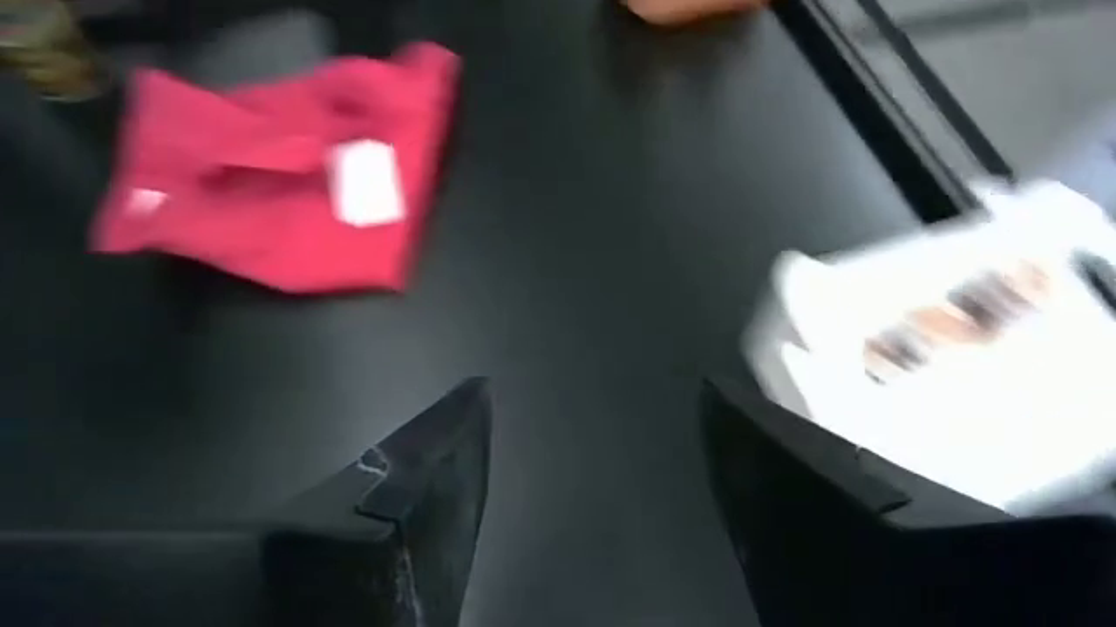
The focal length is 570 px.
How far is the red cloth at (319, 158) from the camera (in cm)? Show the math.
True size ≈ 20.5 cm
Opposite edges: (127, 118), (430, 182)
Size in pixels = √((430 - 127)² + (182 - 118)²) = 310 px
Distance = focal length × true size / size in pixels = 570 × 20.5 / 310 = 37.7 cm
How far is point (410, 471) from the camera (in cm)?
6.9
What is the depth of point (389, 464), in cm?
7.0
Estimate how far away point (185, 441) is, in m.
0.322
